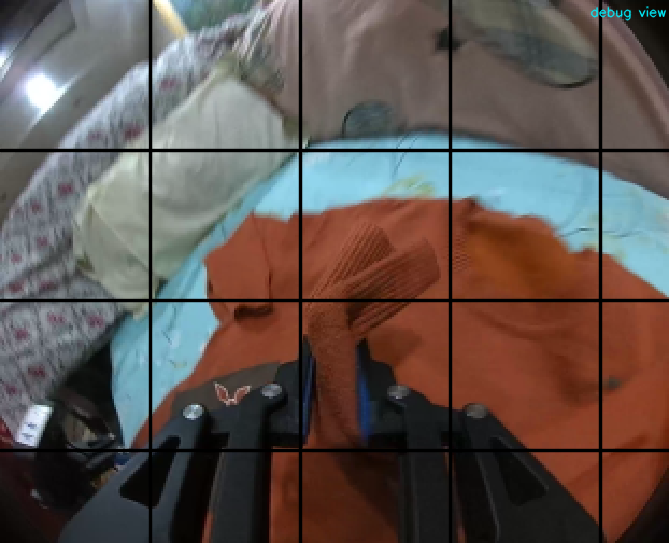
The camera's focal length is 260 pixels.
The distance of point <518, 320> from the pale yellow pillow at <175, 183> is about 22.1 inches.
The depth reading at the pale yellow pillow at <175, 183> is 16.4 inches.
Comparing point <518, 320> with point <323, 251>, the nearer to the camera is point <518, 320>.
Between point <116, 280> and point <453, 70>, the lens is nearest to point <453, 70>.
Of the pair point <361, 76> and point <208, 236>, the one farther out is point <208, 236>.
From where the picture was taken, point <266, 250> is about 13.6 inches away.
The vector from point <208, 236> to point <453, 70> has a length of 20.5 inches.
